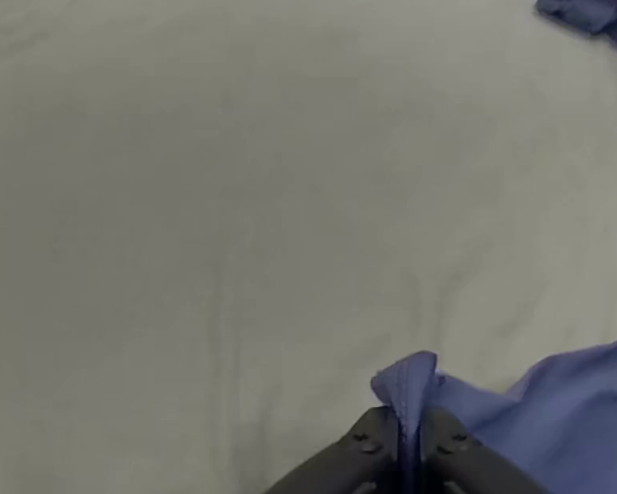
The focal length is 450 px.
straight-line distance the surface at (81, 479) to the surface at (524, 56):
20.4 inches.
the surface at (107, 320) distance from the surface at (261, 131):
6.3 inches.
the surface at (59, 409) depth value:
7.4 inches.
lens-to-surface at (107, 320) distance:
8.5 inches.
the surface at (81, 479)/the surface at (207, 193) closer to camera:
The surface at (81, 479).
